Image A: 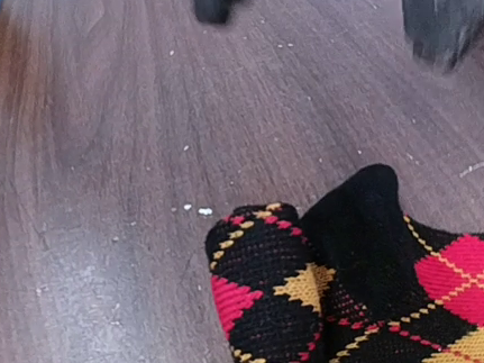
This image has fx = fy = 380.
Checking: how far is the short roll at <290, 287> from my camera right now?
The depth is 91 millimetres.
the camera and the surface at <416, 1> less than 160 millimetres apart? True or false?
True
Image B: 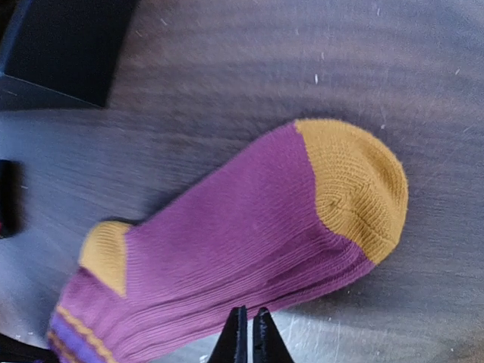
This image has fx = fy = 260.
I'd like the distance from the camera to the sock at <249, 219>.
It's roughly 113 millimetres from the lens.
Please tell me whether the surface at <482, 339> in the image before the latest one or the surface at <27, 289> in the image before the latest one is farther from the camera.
The surface at <27, 289> in the image before the latest one is farther.
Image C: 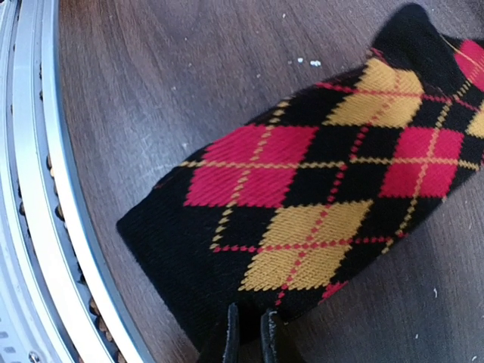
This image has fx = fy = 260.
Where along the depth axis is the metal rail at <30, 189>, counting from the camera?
Roughly 106 millimetres.
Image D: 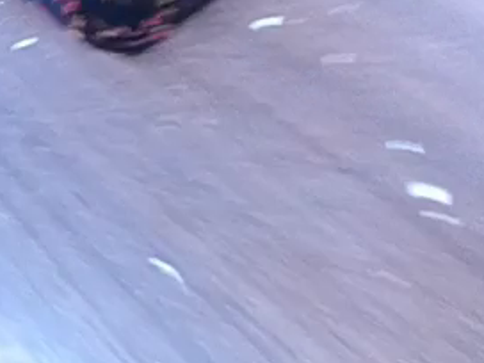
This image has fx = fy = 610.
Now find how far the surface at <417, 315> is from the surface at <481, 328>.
14 millimetres or so.
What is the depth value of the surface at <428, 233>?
Looks like 126 millimetres.
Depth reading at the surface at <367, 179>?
Its depth is about 133 millimetres.
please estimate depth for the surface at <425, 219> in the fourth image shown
Roughly 127 millimetres.
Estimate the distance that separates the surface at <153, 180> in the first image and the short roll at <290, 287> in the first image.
Around 79 millimetres, point to point.
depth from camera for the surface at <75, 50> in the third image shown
It's 116 millimetres away.
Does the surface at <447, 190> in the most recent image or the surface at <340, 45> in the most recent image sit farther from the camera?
The surface at <340, 45> in the most recent image sits farther back.
